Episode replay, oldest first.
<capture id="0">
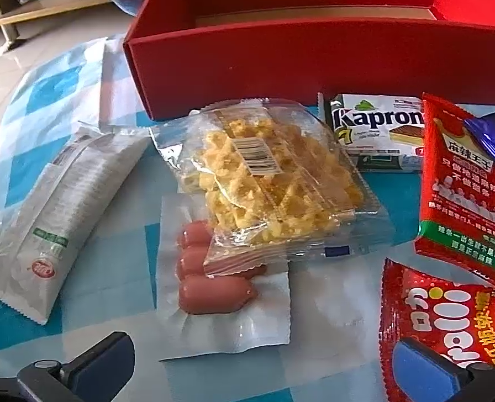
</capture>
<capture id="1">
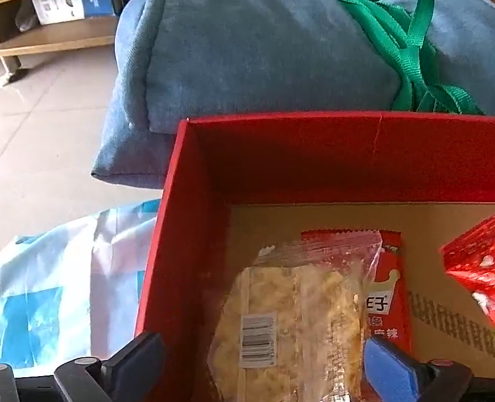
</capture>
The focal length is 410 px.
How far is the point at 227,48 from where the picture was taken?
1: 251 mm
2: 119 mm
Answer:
1
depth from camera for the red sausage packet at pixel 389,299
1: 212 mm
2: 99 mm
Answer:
1
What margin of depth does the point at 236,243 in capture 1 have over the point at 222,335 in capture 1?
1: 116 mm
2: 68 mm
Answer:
2
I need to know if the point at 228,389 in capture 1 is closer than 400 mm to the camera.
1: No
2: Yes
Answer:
2
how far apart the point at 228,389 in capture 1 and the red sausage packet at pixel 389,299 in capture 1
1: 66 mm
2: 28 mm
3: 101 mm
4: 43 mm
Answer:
3
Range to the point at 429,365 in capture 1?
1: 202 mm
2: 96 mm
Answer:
2
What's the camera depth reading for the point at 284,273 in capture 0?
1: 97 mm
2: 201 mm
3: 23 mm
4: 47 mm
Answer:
2
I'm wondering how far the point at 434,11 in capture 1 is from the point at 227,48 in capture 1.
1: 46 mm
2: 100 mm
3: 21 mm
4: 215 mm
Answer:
4
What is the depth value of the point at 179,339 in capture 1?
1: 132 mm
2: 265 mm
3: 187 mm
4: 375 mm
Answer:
3
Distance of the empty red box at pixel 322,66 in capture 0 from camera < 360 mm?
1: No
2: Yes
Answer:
2
